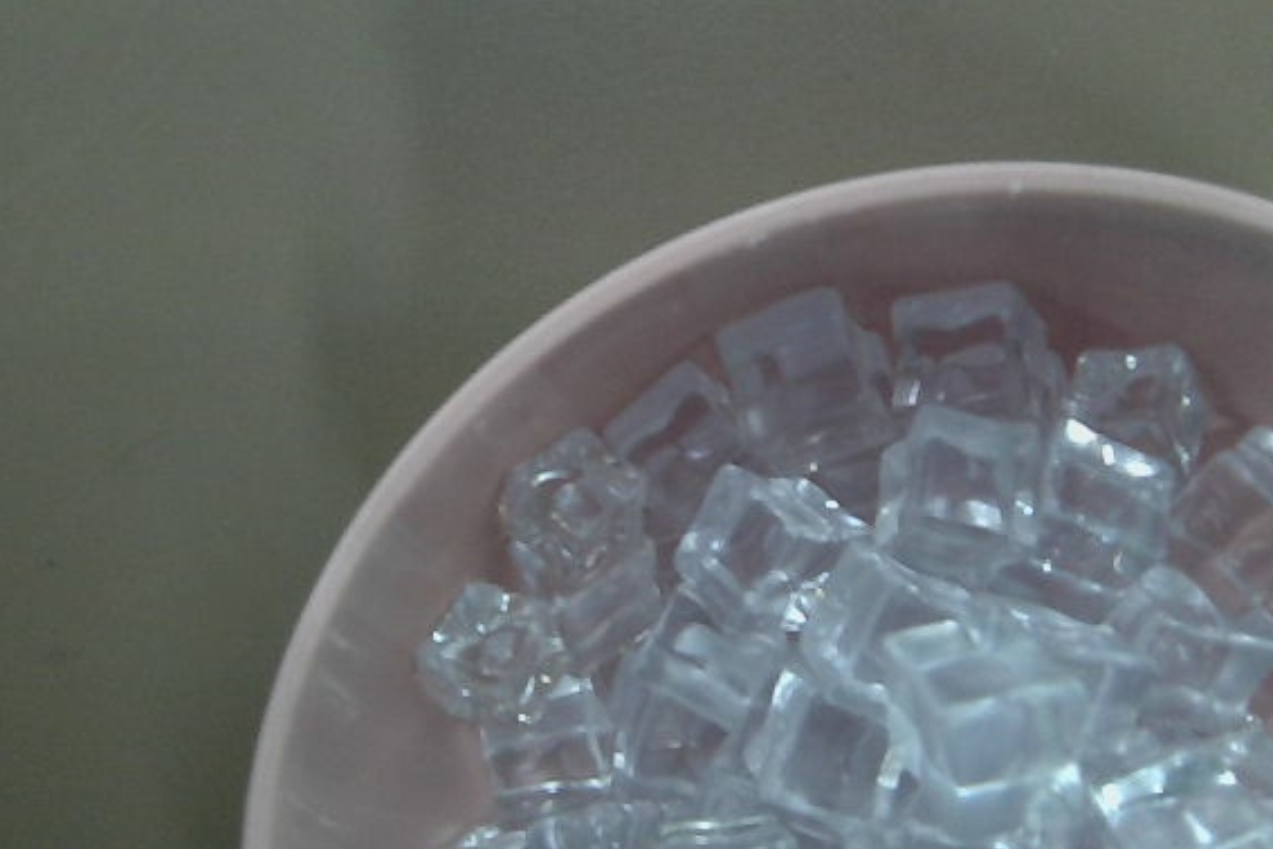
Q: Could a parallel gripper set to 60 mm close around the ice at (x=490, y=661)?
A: yes
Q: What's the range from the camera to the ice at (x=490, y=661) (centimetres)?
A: 18.3 cm
